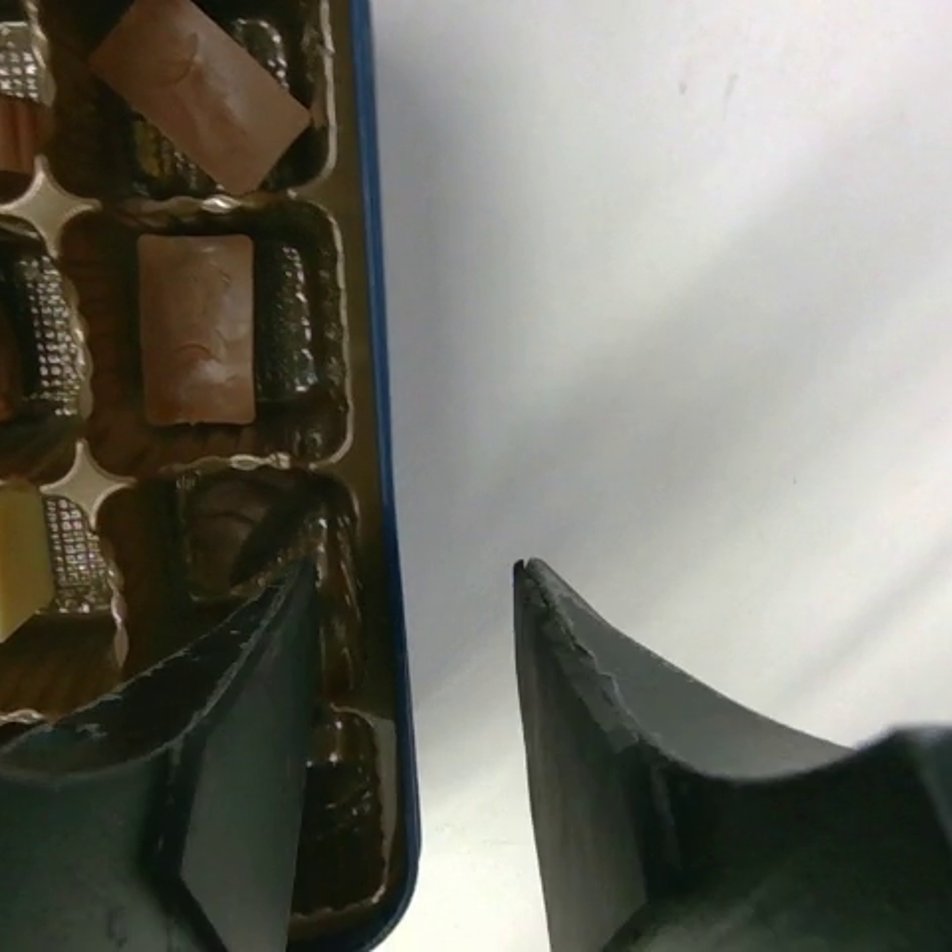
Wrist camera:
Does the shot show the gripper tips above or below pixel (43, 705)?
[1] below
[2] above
2
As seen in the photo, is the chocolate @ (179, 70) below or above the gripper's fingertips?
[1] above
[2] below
1
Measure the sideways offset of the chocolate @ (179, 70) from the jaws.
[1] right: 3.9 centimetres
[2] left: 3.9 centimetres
2
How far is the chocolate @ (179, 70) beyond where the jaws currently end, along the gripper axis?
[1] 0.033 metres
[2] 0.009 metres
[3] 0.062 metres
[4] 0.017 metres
3
